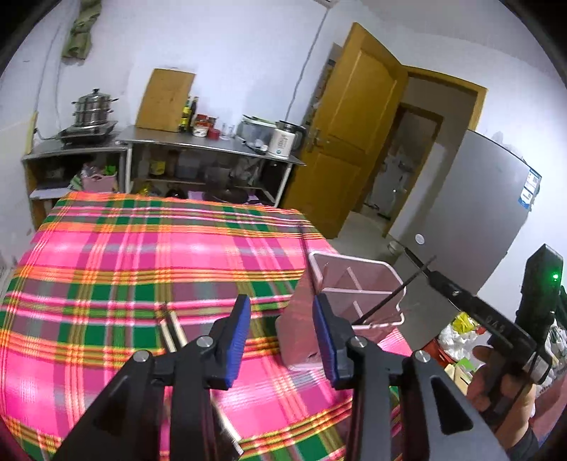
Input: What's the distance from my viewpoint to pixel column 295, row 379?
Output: 0.258 m.
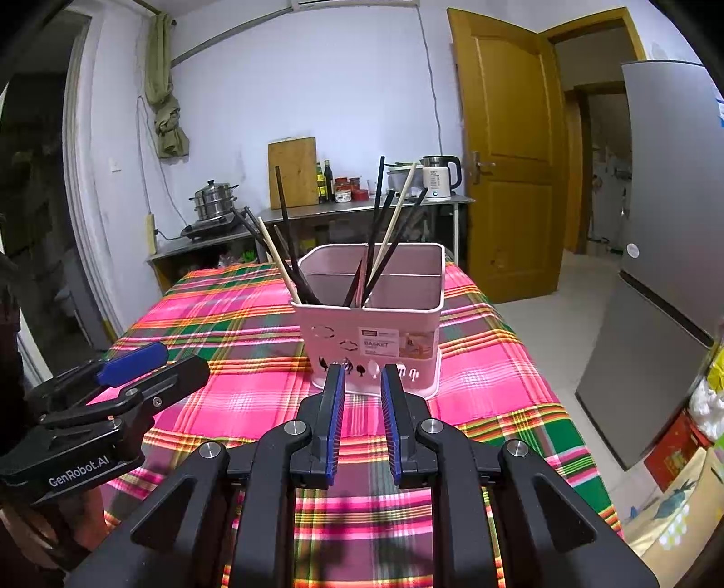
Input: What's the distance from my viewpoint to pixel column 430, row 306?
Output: 0.276 m.
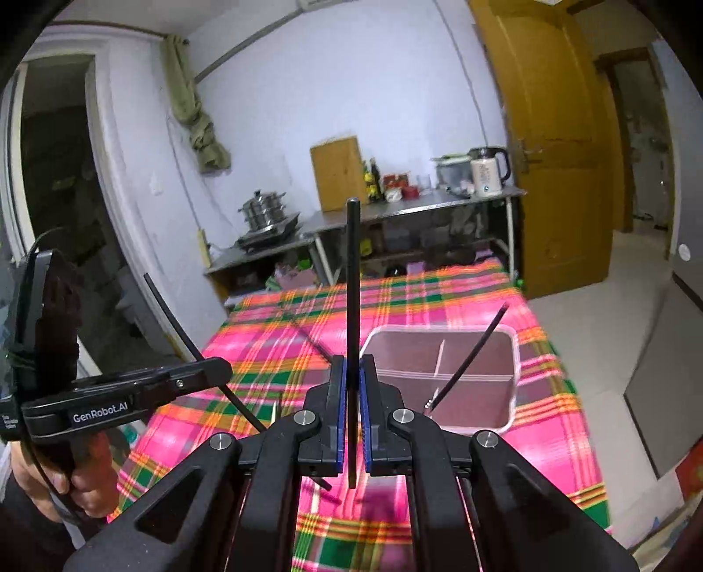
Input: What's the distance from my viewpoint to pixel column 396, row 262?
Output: 1.660 m.
